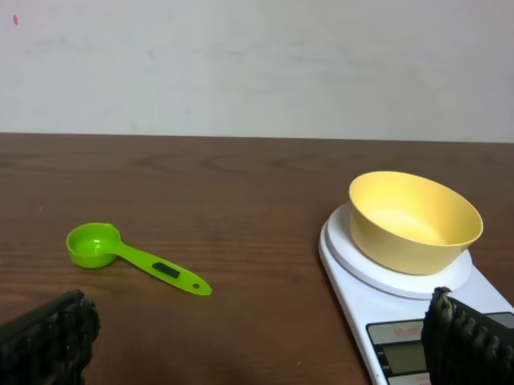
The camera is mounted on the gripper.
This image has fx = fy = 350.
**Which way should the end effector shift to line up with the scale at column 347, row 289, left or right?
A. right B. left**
A

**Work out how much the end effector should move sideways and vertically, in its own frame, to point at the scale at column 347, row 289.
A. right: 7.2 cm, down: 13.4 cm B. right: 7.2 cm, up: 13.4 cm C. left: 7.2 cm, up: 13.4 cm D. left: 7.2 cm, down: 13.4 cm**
A

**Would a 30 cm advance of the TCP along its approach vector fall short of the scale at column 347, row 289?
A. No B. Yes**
A

